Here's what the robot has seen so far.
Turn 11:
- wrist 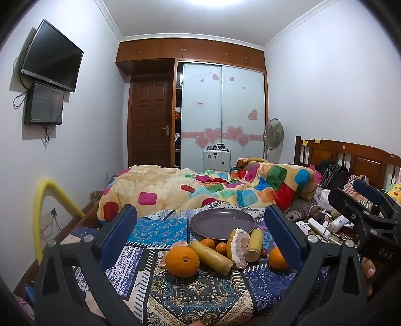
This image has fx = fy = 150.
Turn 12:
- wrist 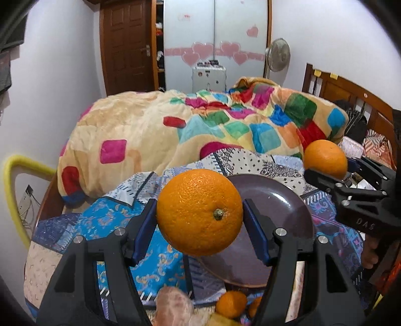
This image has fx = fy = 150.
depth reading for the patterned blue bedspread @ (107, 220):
0.211m
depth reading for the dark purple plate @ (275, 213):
0.223m
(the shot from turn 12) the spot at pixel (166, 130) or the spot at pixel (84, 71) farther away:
the spot at pixel (84, 71)
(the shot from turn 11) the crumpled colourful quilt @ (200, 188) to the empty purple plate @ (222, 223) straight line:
0.355m
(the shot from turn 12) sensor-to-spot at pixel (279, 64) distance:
1.297m
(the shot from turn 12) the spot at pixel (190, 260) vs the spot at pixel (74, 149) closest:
the spot at pixel (190, 260)
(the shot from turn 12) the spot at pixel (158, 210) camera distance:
0.096m
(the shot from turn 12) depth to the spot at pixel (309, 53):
1.012m
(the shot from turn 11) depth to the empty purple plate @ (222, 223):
0.460m
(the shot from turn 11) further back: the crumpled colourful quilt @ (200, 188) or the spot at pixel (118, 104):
the spot at pixel (118, 104)
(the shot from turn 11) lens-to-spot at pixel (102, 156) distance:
1.834m
